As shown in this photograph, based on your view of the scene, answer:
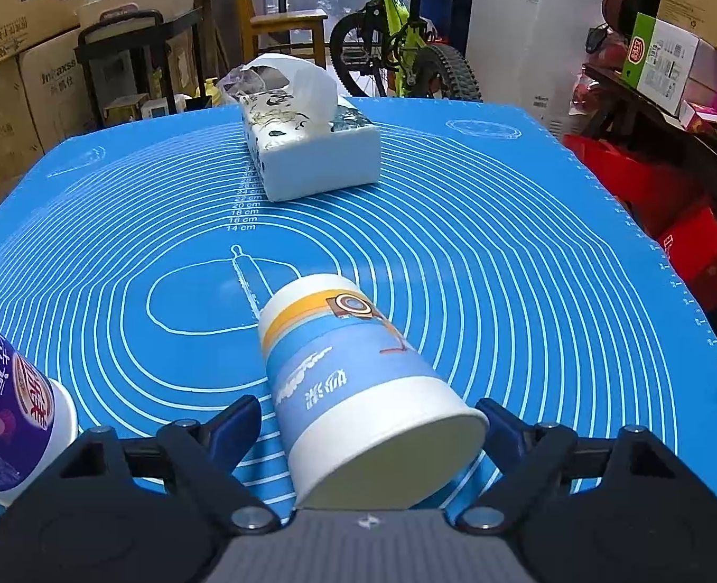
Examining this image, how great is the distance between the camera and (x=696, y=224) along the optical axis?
1.867 ft

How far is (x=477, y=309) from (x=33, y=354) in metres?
0.275

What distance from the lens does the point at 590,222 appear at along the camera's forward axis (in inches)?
11.16

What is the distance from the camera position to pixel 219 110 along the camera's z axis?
440mm

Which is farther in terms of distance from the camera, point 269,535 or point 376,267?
point 376,267

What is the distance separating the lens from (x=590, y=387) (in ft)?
0.582

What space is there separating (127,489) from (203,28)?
1802mm

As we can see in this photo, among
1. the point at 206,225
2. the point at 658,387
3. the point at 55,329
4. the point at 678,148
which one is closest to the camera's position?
the point at 658,387

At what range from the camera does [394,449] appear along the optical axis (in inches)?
3.84

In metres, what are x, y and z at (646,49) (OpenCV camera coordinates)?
(0.676, -0.589, 0.613)

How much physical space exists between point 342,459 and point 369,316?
5.7 centimetres

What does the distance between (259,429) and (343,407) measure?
0.044m

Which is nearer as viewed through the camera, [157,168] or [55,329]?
[55,329]

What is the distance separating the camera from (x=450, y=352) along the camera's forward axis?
0.194 metres

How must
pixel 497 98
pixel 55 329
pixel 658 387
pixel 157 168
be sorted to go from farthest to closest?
pixel 497 98 > pixel 157 168 > pixel 55 329 > pixel 658 387

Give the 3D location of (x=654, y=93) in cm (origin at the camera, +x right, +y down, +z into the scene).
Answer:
(67.8, -47.1, 63.2)

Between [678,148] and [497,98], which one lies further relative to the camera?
[497,98]

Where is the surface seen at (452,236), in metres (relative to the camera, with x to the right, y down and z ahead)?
(0.063, -0.037, 0.259)

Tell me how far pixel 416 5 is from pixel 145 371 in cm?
94.1

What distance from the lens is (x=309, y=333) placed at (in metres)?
0.133

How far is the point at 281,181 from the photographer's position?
0.270m

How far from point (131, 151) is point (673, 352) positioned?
0.528 meters

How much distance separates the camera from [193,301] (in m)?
0.216
